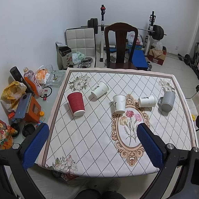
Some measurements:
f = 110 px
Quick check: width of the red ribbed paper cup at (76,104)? Roughly 80 mm
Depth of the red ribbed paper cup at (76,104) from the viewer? Roughly 537 mm
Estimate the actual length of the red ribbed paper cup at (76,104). Roughly 131 mm
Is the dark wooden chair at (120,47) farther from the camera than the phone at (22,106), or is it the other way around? The dark wooden chair
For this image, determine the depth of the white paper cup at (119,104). Roughly 534 mm
